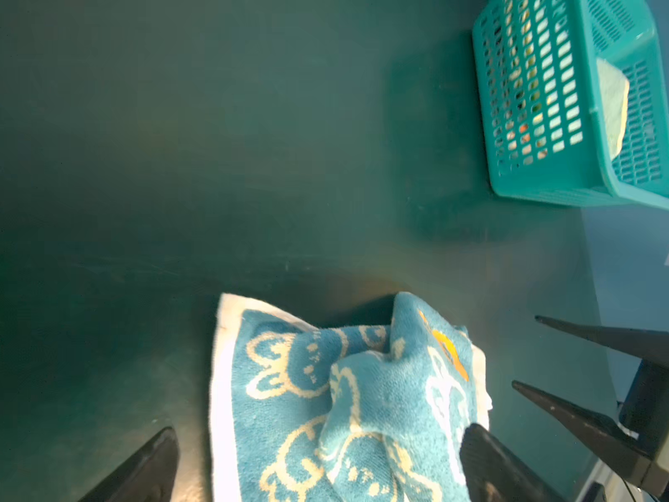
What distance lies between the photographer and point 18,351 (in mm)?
106

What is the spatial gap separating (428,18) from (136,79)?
0.936 ft

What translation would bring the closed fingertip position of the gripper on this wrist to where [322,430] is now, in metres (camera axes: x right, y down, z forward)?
(-0.003, 0.048, 0.077)

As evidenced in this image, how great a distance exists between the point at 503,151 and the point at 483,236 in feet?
0.281

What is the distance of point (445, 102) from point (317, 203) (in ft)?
0.651

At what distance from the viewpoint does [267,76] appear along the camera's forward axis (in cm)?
18.8

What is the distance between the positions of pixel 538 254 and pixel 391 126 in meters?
0.286

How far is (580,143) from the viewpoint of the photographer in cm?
24.6

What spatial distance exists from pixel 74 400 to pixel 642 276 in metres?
0.719

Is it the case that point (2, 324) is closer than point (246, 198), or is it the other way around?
point (2, 324)

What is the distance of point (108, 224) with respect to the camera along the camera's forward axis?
129 millimetres

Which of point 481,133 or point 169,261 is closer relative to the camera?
point 169,261

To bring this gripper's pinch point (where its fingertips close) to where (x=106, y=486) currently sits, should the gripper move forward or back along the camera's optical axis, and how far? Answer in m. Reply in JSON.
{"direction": "back", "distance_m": 0.029}

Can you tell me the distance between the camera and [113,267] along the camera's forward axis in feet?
0.419

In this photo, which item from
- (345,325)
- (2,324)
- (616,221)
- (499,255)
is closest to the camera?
(2,324)

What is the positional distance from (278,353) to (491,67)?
34.3 cm

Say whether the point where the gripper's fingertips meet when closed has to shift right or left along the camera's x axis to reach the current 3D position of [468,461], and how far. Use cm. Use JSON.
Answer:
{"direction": "right", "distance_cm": 4.7}

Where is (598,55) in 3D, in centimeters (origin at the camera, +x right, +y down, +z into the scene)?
(38.8, -26.9, 44.9)

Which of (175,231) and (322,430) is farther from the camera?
(322,430)

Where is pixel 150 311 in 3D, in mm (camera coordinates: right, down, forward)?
(-91, 28, 134)

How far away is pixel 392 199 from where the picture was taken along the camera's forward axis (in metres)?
0.242

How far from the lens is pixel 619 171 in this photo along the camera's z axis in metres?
0.447

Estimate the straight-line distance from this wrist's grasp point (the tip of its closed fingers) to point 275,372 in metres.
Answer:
0.078

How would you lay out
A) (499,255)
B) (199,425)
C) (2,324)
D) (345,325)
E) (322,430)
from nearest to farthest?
(2,324), (199,425), (322,430), (345,325), (499,255)

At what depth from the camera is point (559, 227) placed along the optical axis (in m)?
0.441

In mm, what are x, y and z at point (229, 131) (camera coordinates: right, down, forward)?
(-63, -66, 169)

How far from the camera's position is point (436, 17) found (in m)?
0.310
